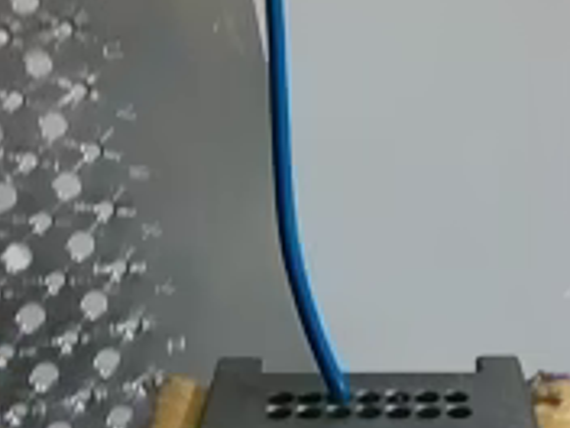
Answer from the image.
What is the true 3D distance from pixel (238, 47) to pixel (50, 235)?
9.0 centimeters
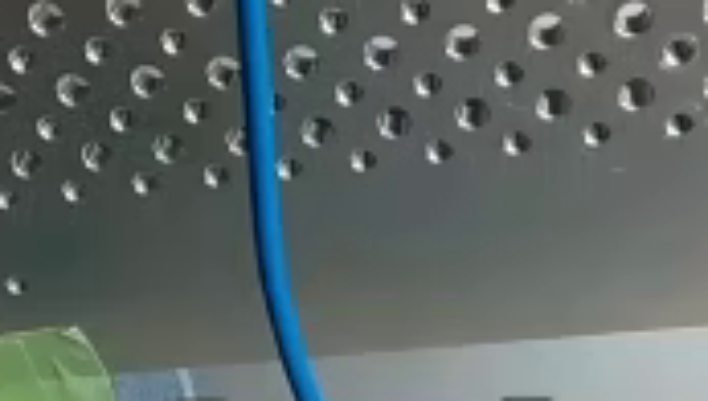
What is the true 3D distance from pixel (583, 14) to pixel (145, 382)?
17.9 centimeters
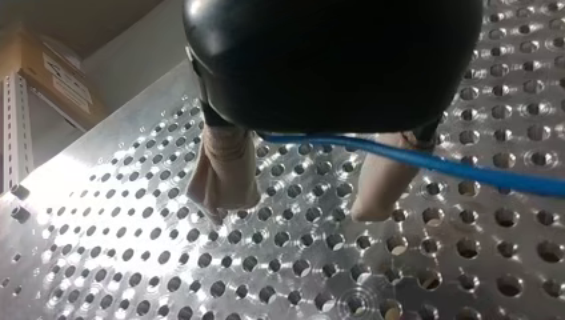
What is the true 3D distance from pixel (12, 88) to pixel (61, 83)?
34.0 centimeters
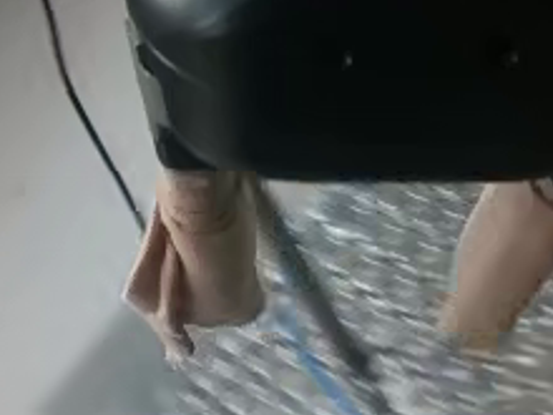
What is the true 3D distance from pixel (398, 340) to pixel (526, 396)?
5.7 centimeters
